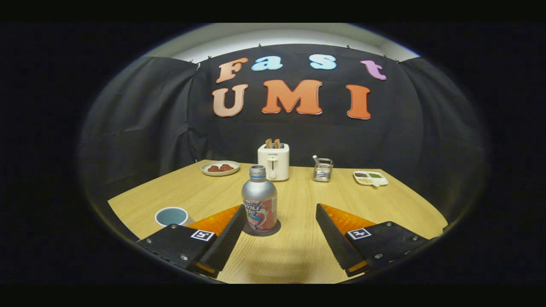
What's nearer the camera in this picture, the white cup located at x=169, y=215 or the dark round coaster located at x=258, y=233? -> Pretty sure it's the white cup.
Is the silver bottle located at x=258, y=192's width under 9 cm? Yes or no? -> Yes
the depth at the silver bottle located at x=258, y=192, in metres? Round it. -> 0.25 m from the camera.
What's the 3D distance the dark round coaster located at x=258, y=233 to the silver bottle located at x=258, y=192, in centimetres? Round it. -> Estimated: 14 cm.
